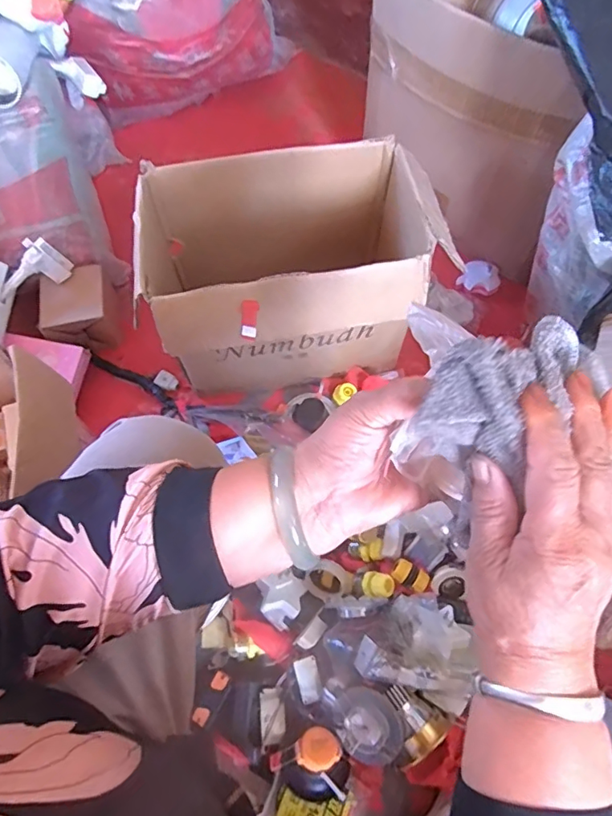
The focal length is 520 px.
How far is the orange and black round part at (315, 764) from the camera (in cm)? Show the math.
Endpoints: (316, 725), (316, 802)
Actual span ≈ 9.7 cm
Apparent span = 802 - 725 = 77 px
Distance = focal length · actual span / apparent span = 520 · 9.7 / 77 = 65.5 cm
